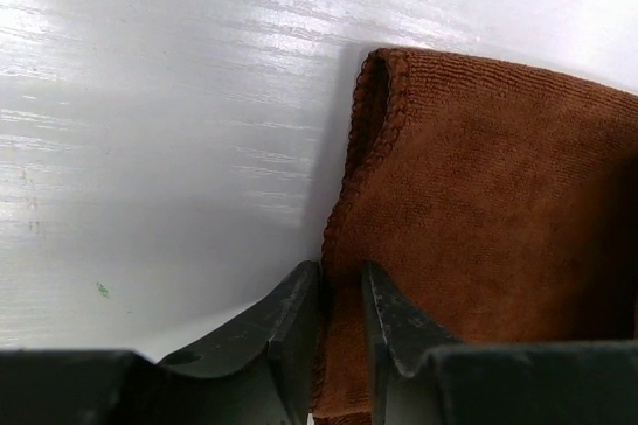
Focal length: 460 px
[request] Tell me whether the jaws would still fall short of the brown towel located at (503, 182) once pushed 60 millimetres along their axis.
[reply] Nope.
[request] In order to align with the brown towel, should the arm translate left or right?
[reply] Right.
